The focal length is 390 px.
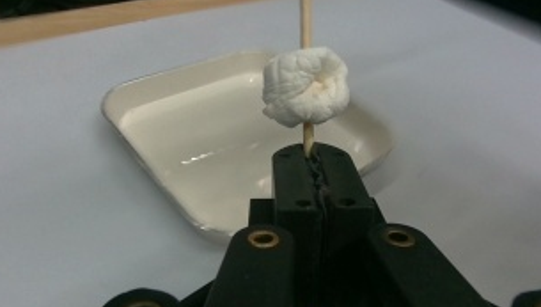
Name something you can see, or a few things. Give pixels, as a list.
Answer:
- thin wooden skewer (304, 6)

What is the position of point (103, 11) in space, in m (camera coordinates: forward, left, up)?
(0.425, 0.184, 0.156)

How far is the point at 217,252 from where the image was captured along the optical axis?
0.631 feet

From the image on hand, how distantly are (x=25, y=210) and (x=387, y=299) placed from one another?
19.9 centimetres

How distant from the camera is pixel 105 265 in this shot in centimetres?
18.0

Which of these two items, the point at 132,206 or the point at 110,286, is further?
the point at 132,206

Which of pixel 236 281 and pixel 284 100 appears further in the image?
pixel 284 100

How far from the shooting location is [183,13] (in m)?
0.395

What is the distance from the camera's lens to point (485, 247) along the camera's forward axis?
21.6 centimetres

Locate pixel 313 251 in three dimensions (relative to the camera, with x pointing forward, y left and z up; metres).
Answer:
(0.078, -0.009, -0.020)

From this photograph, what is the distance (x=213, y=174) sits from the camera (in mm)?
230

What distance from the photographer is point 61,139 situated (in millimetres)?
240

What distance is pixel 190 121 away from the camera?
0.867 feet

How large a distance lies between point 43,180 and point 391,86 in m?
0.272

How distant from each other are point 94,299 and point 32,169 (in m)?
0.096

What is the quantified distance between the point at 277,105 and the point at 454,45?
0.369 meters

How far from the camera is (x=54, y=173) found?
0.717ft

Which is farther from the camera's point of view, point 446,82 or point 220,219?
point 446,82
